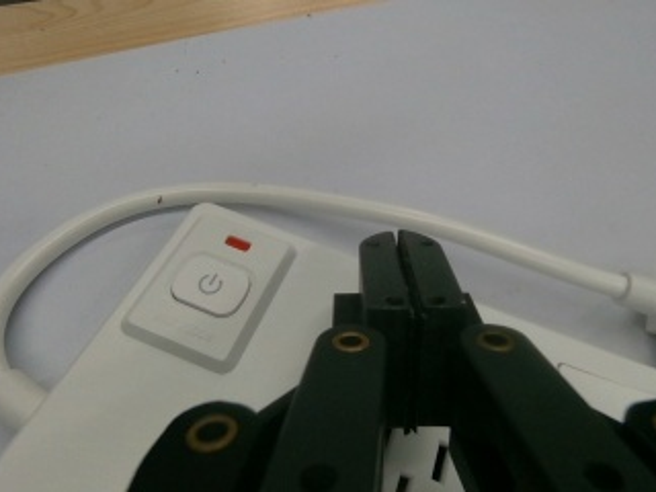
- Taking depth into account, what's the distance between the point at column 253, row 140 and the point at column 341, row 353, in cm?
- 13 centimetres
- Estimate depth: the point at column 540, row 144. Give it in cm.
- 19 centimetres
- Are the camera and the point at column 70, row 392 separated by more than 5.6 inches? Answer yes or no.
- no
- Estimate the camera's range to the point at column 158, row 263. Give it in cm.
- 12 centimetres
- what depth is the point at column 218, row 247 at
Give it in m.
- 0.12 metres
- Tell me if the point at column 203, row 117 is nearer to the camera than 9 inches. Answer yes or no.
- yes
